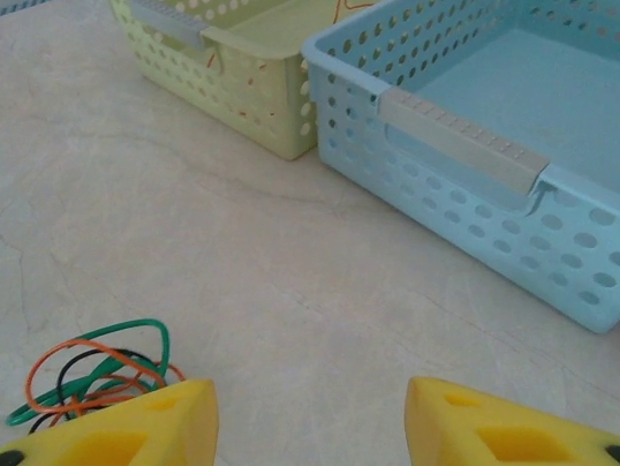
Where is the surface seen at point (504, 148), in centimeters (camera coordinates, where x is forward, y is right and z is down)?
(18.5, 7.9, -3.5)

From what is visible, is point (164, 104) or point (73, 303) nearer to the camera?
point (73, 303)

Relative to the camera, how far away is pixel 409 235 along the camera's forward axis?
10.51 inches

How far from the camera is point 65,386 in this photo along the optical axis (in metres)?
0.190

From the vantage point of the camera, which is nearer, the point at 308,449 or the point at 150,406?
the point at 150,406

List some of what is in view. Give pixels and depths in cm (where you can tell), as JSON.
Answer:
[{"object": "green basket", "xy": [188, 34], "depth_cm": 27.5}, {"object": "cables", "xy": [91, 378]}]

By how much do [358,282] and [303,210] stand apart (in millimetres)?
63

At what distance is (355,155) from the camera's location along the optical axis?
27.0 cm

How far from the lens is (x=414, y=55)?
332 mm

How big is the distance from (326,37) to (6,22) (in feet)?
1.401

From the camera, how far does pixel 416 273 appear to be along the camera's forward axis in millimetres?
249

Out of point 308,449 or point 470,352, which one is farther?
point 470,352

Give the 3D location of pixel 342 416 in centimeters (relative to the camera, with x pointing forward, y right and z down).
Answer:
(19.9, 1.4, 8.1)

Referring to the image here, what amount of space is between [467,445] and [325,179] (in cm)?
24.6

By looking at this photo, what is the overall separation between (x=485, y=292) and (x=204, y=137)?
0.221 metres

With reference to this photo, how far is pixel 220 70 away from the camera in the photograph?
0.956 ft

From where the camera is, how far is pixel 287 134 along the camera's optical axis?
293mm

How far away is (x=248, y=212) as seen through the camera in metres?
0.283
